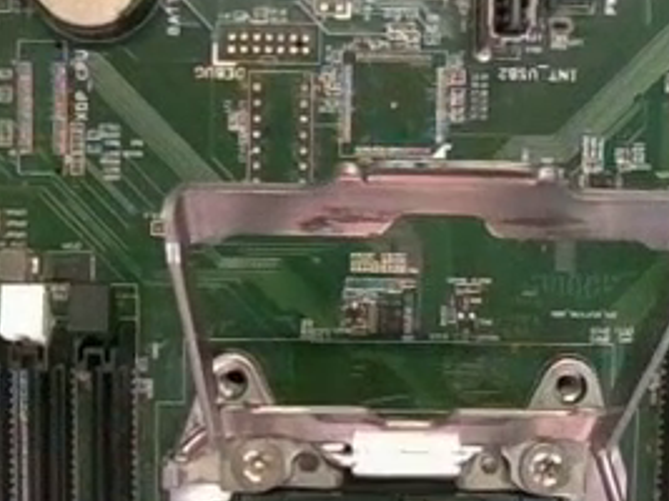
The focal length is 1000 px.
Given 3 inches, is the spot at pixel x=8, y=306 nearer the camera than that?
no

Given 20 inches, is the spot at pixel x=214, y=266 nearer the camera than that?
yes

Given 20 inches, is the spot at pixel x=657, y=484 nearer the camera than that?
yes

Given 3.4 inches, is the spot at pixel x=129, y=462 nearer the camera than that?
no

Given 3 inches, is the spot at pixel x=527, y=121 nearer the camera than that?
no

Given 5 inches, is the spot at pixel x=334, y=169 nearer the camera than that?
no

